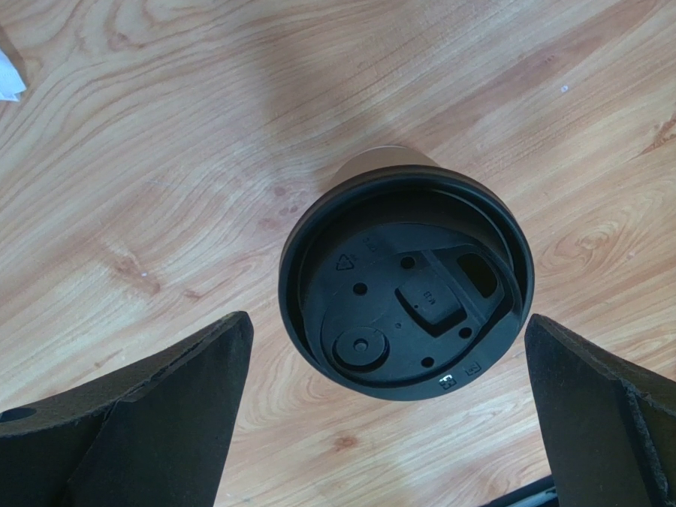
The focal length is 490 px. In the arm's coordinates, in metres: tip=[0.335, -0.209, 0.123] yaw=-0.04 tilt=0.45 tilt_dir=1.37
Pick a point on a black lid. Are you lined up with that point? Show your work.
Black lid: at (405, 288)
Where the gripper would land: (386, 309)
Offset right in the picture ≈ 0.007 m
Offset up in the picture ≈ 0.007 m
Picture right, in the arm's axes = (cos(yaw), sin(yaw)) = (cos(-0.04), sin(-0.04)) = (0.999, -0.040)
Picture up, in the arm's axes = (-sin(yaw), cos(yaw)) = (0.040, 0.999)
Move = offset right * picture right + offset up * picture up = 0.007 * (0.999, -0.040) + 0.007 * (0.040, 0.999) = (0.007, 0.007) m
Target = tip + move = (0.335, -0.209) + (0.007, 0.007) = (0.342, -0.202) m
Distance to move = sqrt(0.007^2 + 0.007^2) = 0.010 m
Lined up (within 0.02 m)? 0.010 < 0.02, so yes
